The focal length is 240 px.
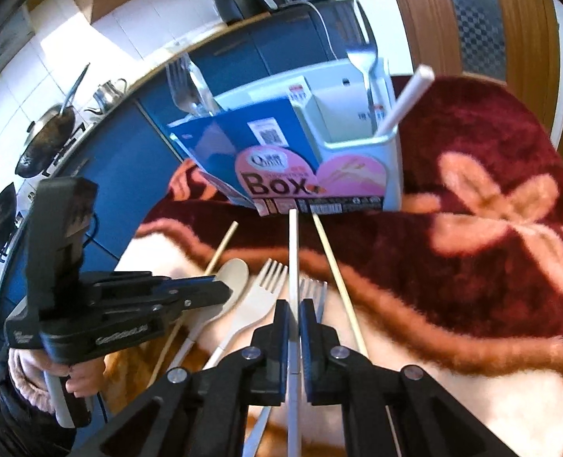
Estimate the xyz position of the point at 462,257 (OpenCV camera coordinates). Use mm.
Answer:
(123, 18, 129)

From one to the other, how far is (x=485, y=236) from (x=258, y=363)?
170 mm

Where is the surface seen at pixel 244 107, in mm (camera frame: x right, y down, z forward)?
(-23, -75, 133)

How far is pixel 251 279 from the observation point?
0.192m

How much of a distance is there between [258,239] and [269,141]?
3.58 inches

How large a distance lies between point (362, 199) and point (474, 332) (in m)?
0.128

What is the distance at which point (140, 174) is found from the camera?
63.2 centimetres

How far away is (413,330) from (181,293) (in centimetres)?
15.8

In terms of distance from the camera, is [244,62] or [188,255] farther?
[244,62]

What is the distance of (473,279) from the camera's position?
4.64 inches

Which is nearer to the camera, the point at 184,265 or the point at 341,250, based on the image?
the point at 341,250

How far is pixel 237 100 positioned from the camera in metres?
0.209

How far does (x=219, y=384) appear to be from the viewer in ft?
0.196

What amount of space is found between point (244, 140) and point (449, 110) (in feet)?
0.869

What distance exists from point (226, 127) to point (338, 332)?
15.5 cm

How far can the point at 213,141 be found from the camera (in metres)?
0.172

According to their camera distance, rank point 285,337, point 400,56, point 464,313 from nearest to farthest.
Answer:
point 285,337 < point 464,313 < point 400,56

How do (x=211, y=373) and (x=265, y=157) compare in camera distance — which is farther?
(x=265, y=157)

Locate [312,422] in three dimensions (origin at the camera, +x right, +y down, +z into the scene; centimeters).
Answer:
(1.7, 11.5, 10.8)

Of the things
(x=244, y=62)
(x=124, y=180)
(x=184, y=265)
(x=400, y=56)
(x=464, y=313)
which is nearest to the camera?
(x=464, y=313)

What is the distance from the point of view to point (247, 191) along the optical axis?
205mm

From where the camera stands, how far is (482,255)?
0.122 m

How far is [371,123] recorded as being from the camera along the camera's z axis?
17.6cm
